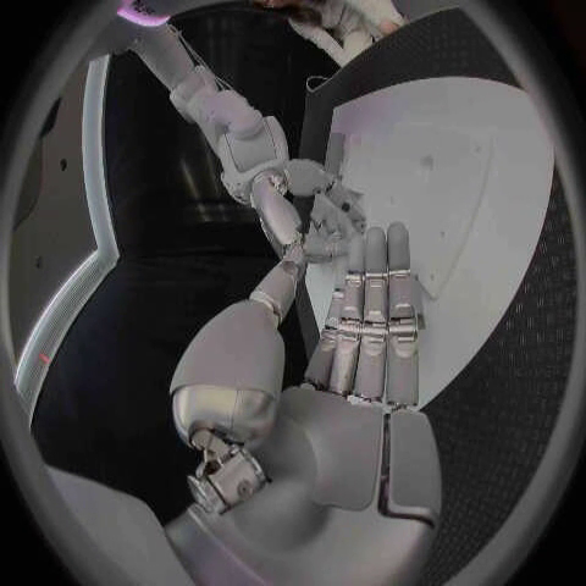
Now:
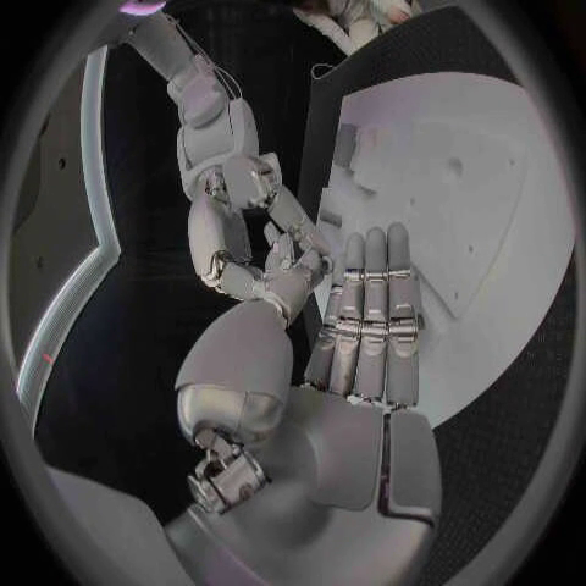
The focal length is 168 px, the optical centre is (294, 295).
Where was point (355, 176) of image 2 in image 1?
[344, 181]
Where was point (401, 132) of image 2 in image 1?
[383, 138]
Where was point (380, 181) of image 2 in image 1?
[365, 183]
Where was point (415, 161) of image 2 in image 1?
[396, 163]
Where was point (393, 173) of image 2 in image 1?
[377, 176]
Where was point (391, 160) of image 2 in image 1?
[375, 164]
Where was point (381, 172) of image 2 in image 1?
[366, 175]
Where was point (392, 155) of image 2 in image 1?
[376, 159]
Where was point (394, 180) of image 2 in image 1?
[378, 181]
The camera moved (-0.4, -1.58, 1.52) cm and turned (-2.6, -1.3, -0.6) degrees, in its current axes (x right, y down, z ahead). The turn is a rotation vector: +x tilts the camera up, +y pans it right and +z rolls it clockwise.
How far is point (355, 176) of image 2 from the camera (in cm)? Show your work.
Same point in image 1: (344, 181)
Lens distortion: too large to triangulate
Estimated depth ≈ 22.2 cm
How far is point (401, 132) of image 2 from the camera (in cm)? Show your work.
Same point in image 1: (383, 138)
Lens distortion: too large to triangulate
Estimated depth ≈ 13.3 cm
